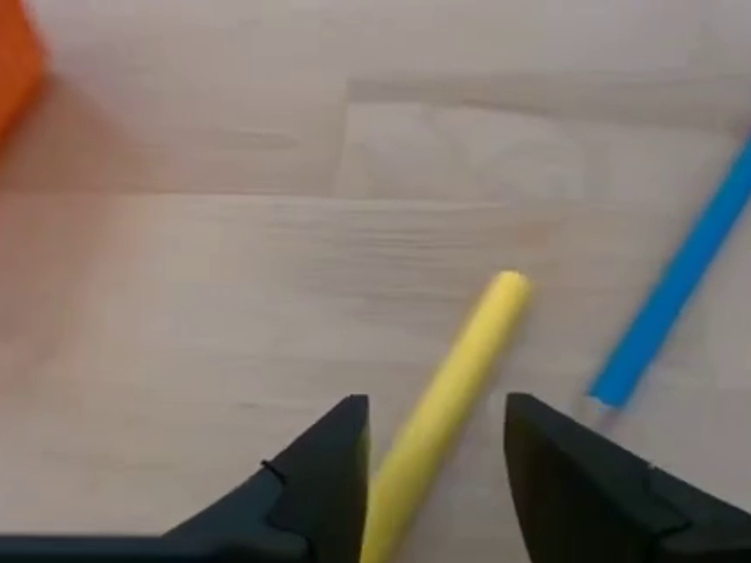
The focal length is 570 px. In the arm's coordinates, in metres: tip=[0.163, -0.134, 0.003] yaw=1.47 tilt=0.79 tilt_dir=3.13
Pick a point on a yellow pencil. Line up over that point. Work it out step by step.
Yellow pencil: at (444, 403)
Spot straight below the gripper: (437, 435)
Gap right in the picture ≈ 0.001 m
Gap up in the picture ≈ 0.007 m
Picture right, in the arm's axes = (cos(yaw), sin(yaw)) = (cos(1.47), sin(1.47)) = (0.101, 0.995)
Picture up, in the arm's axes = (-sin(yaw), cos(yaw)) = (-0.995, 0.101)
Move = gap right · picture right + gap up · picture up = 0.001 · (0.101, 0.995) + 0.007 · (-0.995, 0.101) = (-0.007, 0.002) m
New position = tip + move = (0.163, -0.134) + (-0.007, 0.002) = (0.156, -0.132) m
Length of the move = √((-0.007)² + 0.002²) = 0.007 m
Lined up before moving (within 0.02 m)? 0.007 < 0.02, so yes
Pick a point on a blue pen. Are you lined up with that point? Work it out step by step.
Blue pen: at (730, 199)
Spot straight below the gripper: (437, 435)
Gap right in the picture ≈ 0.079 m
Gap up in the picture ≈ 0.060 m
Picture right, in the arm's axes = (cos(yaw), sin(yaw)) = (cos(1.47), sin(1.47)) = (0.101, 0.995)
Picture up, in the arm's axes = (-sin(yaw), cos(yaw)) = (-0.995, 0.101)
Move = gap right · picture right + gap up · picture up = 0.079 · (0.101, 0.995) + 0.060 · (-0.995, 0.101) = (-0.052, 0.085) m
New position = tip + move = (0.163, -0.134) + (-0.052, 0.085) = (0.111, -0.049) m
Length of the move = √((-0.052)² + 0.085²) = 0.100 m
Lined up (within 0.02 m)? 0.100 ≥ 0.02, so no
